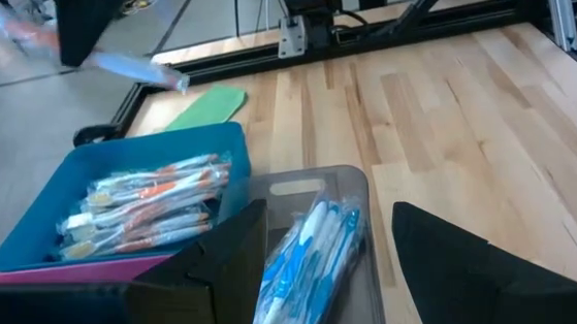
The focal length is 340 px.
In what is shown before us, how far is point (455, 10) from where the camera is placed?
0.596 metres

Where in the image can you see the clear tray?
(364, 190)

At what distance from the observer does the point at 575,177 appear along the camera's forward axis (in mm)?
338

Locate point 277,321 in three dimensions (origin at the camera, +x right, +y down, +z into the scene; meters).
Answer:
(-0.008, 0.113, 0.238)

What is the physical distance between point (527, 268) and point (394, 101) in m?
0.458

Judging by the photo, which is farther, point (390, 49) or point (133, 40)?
point (133, 40)

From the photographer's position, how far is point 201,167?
445mm

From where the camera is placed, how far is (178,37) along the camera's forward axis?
10.319 ft

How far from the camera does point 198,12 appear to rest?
349.6 cm

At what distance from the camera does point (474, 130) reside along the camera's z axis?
41.6cm

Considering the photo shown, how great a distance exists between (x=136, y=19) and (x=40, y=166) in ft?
7.359

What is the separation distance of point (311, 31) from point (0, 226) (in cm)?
211.7

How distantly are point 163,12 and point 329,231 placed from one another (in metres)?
4.013

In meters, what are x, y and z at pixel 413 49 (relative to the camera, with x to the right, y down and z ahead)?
(0.221, -0.200, 0.578)

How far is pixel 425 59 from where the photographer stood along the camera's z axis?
546 mm

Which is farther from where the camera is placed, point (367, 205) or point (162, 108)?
point (162, 108)

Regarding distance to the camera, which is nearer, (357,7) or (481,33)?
(481,33)

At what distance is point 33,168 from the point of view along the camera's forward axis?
2.181 meters
